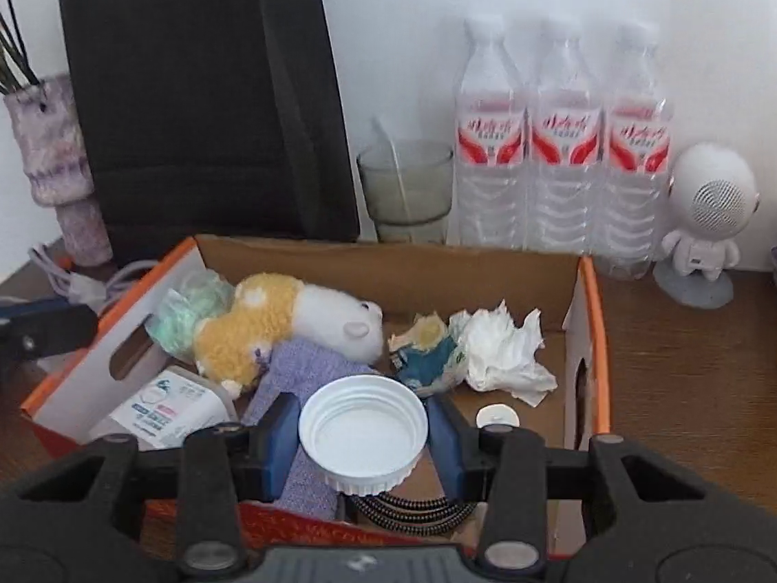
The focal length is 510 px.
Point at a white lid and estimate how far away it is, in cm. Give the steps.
Location: (363, 432)
Opposite edges: (317, 467), (415, 395)
Size in the image = √((415 - 317)² + (467 - 395)²) = 122 px
Real size ≈ 3.2 cm
Depth = focal length · real size / size in the image = 510 · 3.2 / 122 = 13.4 cm
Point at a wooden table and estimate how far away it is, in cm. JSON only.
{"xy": [707, 374], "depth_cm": 31.4}
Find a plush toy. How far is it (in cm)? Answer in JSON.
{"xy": [287, 325], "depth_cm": 36.0}
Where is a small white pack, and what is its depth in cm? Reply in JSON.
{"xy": [170, 408], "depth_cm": 29.8}
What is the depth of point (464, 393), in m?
0.335
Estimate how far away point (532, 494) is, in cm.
7.1
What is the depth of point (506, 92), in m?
0.376
